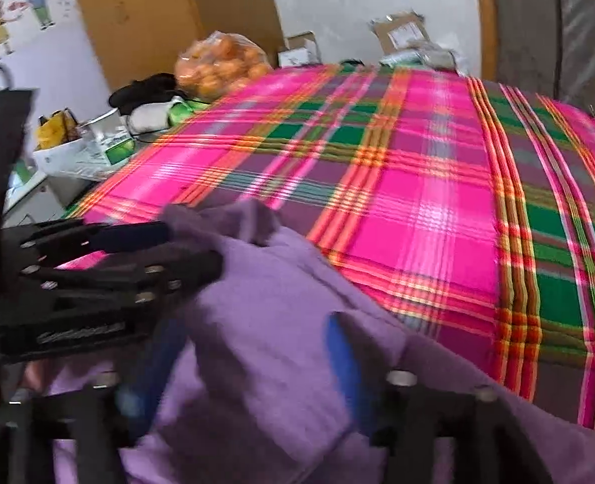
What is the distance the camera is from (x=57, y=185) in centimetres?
92.4

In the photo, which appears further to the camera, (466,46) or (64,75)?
(64,75)

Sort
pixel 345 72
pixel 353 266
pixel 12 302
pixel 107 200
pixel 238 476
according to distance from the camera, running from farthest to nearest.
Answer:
1. pixel 345 72
2. pixel 107 200
3. pixel 353 266
4. pixel 238 476
5. pixel 12 302

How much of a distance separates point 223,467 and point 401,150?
277 mm

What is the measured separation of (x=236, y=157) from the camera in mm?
308

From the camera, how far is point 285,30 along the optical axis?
127.8cm

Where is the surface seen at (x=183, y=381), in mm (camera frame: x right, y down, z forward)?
(-48, 61, 117)

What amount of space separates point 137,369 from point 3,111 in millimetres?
98

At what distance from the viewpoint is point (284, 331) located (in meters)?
0.13

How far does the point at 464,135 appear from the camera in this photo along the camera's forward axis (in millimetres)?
281

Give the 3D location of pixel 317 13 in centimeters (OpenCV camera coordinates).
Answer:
(13.4, -106.0, 114.5)

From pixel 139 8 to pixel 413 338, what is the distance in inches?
55.24

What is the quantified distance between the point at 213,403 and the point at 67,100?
5.641ft

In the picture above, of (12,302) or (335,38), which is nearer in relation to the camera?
(12,302)

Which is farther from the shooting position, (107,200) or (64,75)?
(64,75)

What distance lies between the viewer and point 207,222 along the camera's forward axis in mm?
193

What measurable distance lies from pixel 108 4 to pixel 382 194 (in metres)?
1.50

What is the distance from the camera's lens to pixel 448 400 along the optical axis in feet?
0.23

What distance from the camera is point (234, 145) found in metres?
0.33

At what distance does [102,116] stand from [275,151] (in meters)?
0.62

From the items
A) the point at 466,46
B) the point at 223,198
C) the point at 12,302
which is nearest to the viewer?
the point at 12,302

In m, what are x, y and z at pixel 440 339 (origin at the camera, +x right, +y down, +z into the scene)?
(0.075, 0.049, 0.140)

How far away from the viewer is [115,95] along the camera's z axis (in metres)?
0.77
